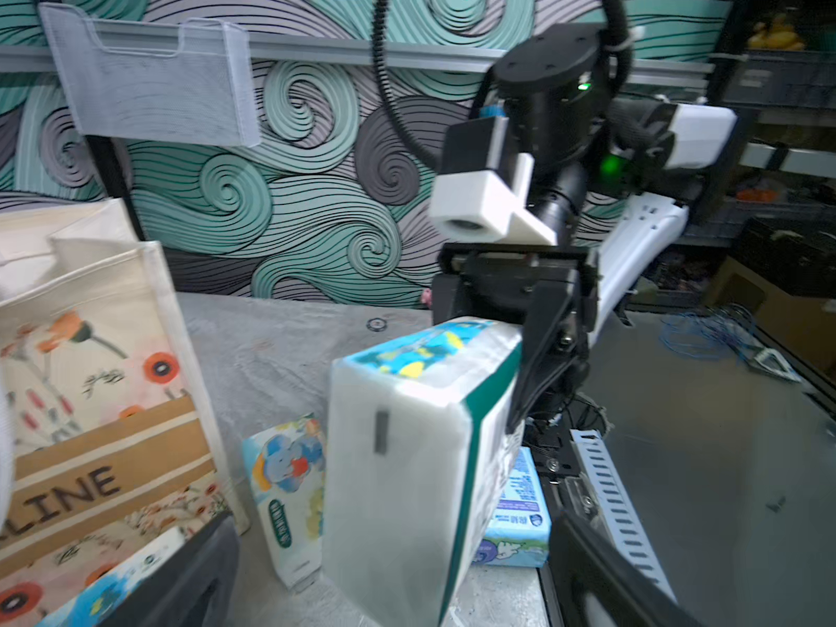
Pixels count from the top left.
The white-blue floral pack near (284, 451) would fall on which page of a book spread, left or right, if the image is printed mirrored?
right
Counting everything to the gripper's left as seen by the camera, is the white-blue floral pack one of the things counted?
yes
